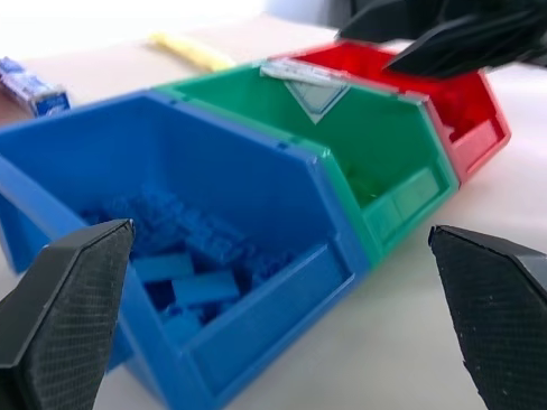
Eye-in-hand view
Query: How long is the small blue block at pixel [211, 287], in mm? Answer in JSON.
Result: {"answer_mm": 31}
Query: camera to the small blue block at pixel [211, 287] distance pls
Report lengths in mm. Answer in JSON.
Result: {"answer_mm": 224}
